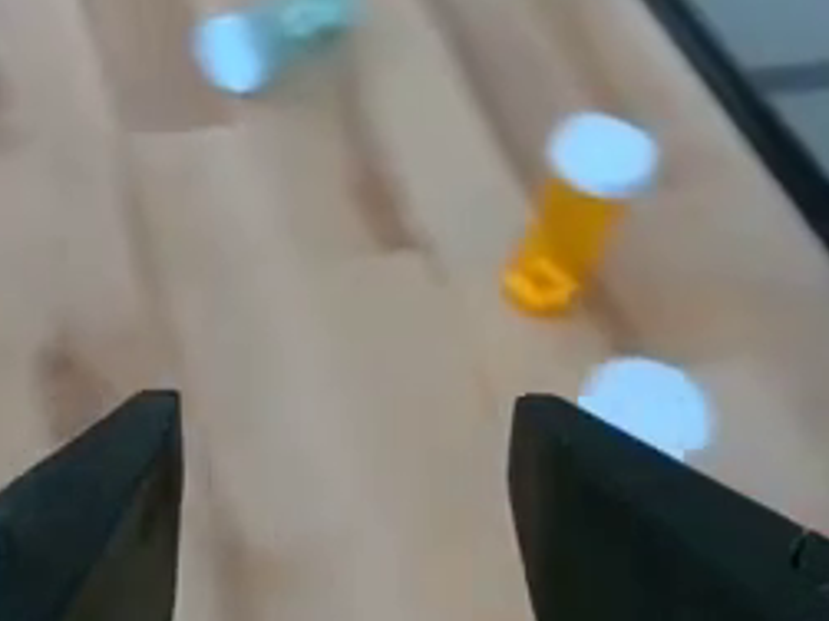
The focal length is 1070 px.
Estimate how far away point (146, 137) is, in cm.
35.9
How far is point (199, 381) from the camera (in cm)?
29.8
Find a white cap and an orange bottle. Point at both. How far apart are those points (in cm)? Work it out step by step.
White cap: pixel (645, 398), depth ≈ 23.6 cm
Orange bottle: pixel (602, 150), depth ≈ 28.6 cm
Gap across the image ≈ 6.0 cm
Depth gap = 28.6 - 23.6 = 5.0 cm
Total distance = √(gap across the image² + depth gap²) = √(6.0² + 5.0²) = 7.8 cm
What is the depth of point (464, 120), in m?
0.38
